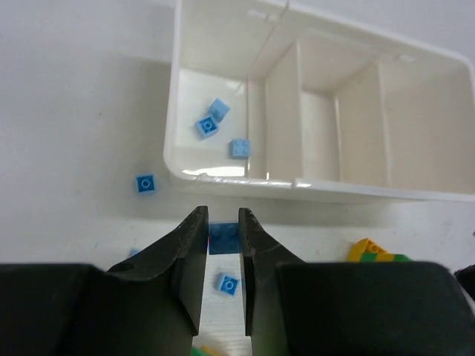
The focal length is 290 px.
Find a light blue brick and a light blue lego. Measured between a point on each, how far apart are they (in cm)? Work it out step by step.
Light blue brick: pixel (226, 283), depth ≈ 24.6 cm
Light blue lego: pixel (206, 126), depth ≈ 26.7 cm
Gap across the image ≈ 13.9 cm
Depth gap = 26.7 − 24.6 = 2.1 cm
Distance = √(gap across the image² + depth gap²) = √(13.9² + 2.1²) = 14.1 cm
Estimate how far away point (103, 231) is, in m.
0.229
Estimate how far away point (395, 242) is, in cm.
32.5
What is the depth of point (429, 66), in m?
0.274
